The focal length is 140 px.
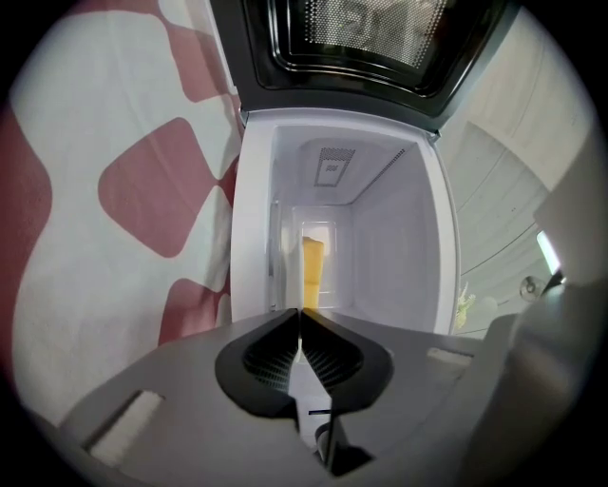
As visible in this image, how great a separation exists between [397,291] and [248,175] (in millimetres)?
231

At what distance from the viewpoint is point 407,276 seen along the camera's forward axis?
0.518 feet

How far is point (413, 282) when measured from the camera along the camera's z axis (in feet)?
0.472

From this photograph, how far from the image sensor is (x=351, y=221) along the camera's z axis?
35.8 centimetres

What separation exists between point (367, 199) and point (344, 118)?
18.0cm

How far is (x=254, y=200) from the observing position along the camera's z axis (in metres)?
0.117

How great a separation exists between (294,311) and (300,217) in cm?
30.6

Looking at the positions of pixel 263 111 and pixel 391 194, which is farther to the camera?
pixel 391 194

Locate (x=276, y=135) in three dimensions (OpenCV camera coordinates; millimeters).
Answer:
(-25, -113, 137)

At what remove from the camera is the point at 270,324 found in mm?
77

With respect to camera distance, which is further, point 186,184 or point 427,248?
point 427,248

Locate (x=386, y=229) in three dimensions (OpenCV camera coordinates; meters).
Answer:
(0.139, -0.015, 0.211)

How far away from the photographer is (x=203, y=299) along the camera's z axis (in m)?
0.106

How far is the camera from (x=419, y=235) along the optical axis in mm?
140

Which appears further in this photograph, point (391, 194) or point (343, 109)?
point (391, 194)

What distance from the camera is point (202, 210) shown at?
0.346ft

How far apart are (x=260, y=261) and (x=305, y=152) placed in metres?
0.170

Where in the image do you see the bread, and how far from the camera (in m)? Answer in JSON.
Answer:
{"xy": [313, 271], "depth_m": 0.127}
